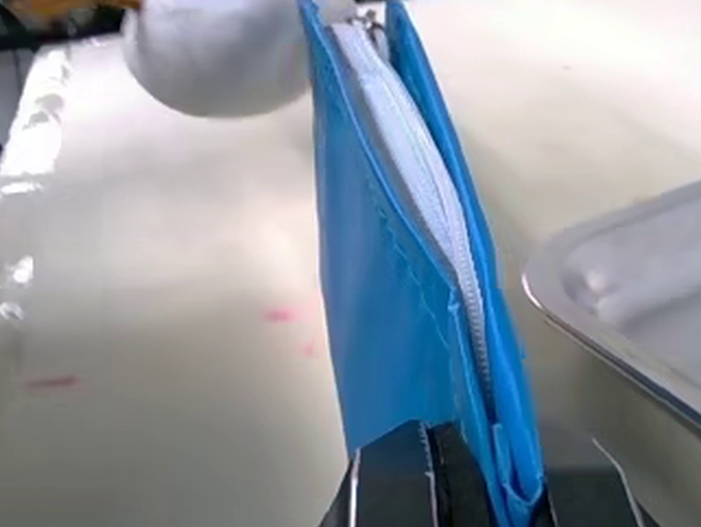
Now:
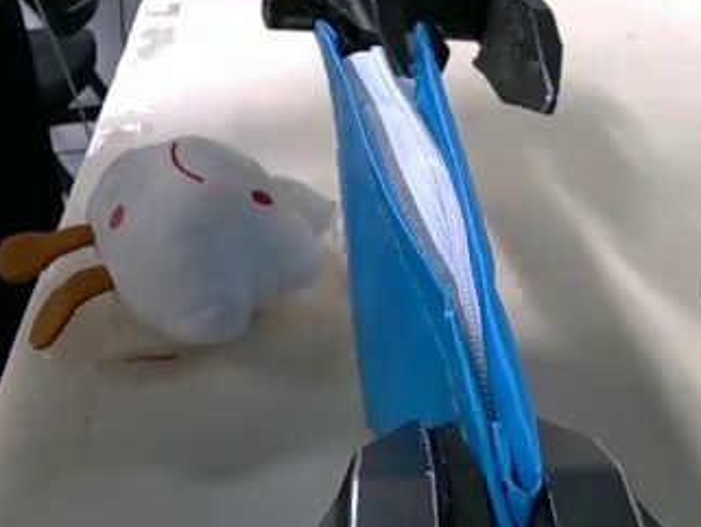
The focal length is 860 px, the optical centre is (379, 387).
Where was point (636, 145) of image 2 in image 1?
[484, 166]
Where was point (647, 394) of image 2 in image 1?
hidden
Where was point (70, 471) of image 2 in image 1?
out of view
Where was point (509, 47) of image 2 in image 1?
hidden
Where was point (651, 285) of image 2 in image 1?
hidden
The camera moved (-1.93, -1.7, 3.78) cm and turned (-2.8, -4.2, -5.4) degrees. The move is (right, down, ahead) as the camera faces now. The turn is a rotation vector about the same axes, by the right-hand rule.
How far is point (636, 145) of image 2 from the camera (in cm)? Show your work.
Same point in image 1: (484, 166)
Lens distortion: small
With the camera's turn undone = (484, 166) rotated by (2.8, 4.2, 5.4) degrees = (574, 132)
Disparity in x = 574 − 636 = -62 px
Pixels from centre = 574 − 379 = 195 px
Depth = (focal length × move right − pixels from centre × move ahead) ÷ disparity = (860 × (-1.93) − 195 × 3.78) ÷ (-62) = (-1659.8 − 737.1) ÷ (-62) = -2396.9 ÷ (-62) = 38.7 cm
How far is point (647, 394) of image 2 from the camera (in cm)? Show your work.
Same point in image 1: hidden, so can't triangulate
Estimated depth ≈ 23.9 cm
